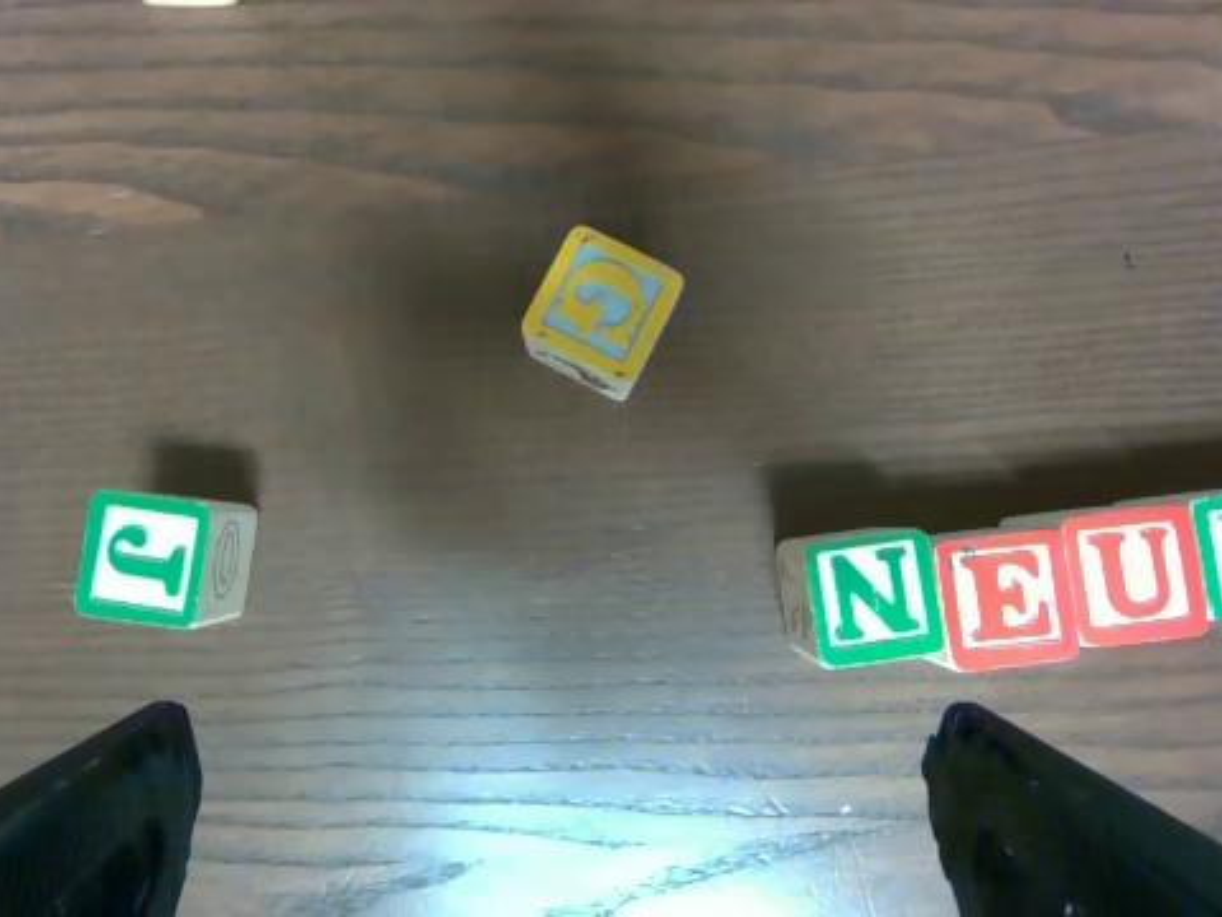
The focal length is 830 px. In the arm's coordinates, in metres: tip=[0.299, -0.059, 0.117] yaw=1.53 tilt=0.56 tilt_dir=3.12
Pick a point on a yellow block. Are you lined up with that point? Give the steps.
Yellow block: at (602, 312)
Where the gripper would land: (557, 637)
Error right in the picture ≈ 0.010 m
Error up in the picture ≈ 0.079 m
Picture right, in the arm's axes = (cos(yaw), sin(yaw)) = (cos(1.53), sin(1.53)) = (0.041, 0.999)
Picture up, in the arm's axes = (-sin(yaw), cos(yaw)) = (-0.999, 0.041)
Move = error right · picture right + error up · picture up = 0.010 · (0.041, 0.999) + 0.079 · (-0.999, 0.041) = (-0.079, 0.013) m
New position = tip + move = (0.299, -0.059) + (-0.079, 0.013) = (0.220, -0.046) m
Length of the move = √((-0.079)² + 0.013²) = 0.080 m
Lined up (within 0.02 m)? 0.080 ≥ 0.02, so no
